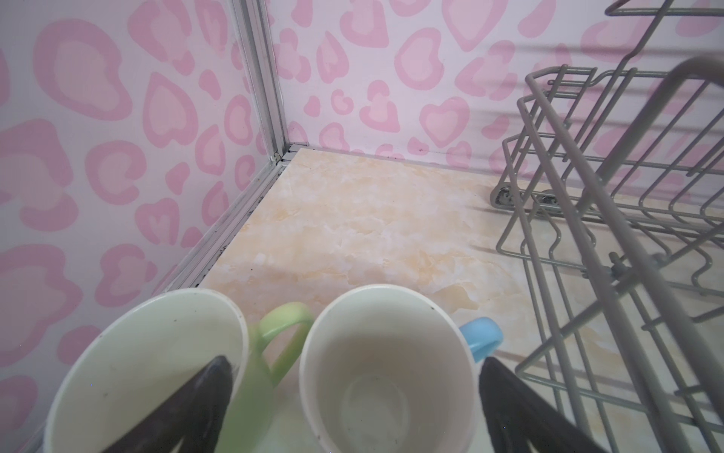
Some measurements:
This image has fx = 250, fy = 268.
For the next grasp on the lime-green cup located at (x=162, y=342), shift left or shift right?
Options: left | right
left

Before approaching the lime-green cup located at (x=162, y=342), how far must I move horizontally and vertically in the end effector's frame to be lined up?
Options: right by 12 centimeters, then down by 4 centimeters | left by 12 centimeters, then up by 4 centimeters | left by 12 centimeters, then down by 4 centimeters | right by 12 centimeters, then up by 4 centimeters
left by 12 centimeters, then down by 4 centimeters

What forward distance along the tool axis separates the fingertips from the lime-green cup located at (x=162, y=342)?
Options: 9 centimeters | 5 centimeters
5 centimeters

